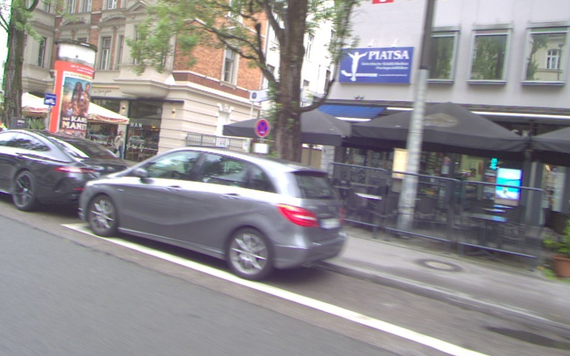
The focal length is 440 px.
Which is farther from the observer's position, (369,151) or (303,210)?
(369,151)

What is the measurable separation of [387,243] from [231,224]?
4383 millimetres

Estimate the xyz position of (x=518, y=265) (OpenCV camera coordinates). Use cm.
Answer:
(437, 156, 832)

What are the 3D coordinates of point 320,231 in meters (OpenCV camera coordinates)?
(0.45, 0.64, 5.58)

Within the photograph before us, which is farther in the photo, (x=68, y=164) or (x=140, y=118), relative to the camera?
(x=140, y=118)

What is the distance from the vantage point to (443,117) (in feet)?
35.3

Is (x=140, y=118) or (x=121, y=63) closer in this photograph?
(x=121, y=63)

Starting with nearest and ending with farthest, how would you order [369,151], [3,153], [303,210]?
[303,210] < [3,153] < [369,151]

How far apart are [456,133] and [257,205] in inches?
247

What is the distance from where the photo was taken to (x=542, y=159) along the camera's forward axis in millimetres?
12455

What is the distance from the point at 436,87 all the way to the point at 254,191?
1279cm

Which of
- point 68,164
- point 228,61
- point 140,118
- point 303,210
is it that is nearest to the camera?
point 303,210

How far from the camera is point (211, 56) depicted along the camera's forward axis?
79.4 ft

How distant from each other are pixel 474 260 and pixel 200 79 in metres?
18.6

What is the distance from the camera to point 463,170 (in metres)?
19.1

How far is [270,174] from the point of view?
5.57m

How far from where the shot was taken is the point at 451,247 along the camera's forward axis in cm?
926

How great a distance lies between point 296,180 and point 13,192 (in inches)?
230

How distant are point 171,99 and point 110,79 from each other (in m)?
5.50

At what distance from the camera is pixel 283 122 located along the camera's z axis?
36.2 feet

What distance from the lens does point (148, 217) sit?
246 inches

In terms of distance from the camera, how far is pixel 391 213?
986 centimetres

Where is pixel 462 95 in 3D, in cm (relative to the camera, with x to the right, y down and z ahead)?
(641, -288, 1582)
